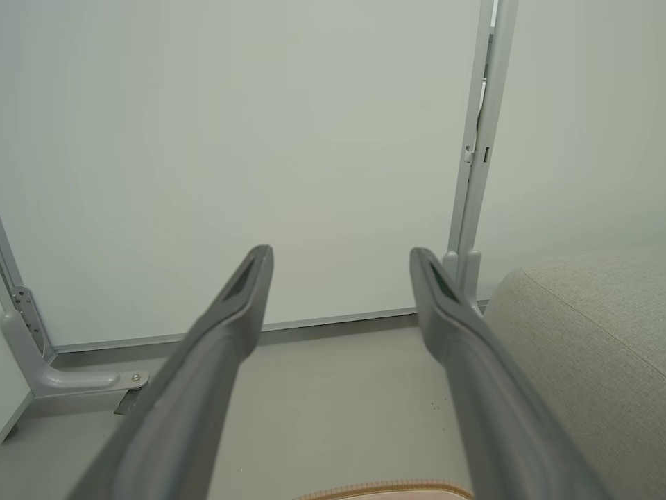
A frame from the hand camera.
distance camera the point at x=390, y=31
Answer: Approximately 0.629 m.
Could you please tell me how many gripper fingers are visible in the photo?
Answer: There are two gripper fingers visible.
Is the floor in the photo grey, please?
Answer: Yes, the floor is grey.
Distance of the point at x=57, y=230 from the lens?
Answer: Approximately 0.650 m.
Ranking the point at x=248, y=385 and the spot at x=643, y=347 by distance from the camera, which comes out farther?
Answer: The point at x=248, y=385.
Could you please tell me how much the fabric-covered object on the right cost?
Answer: Sorry, the photo can't show its price.
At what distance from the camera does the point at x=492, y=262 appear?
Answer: Approximately 0.901 m.
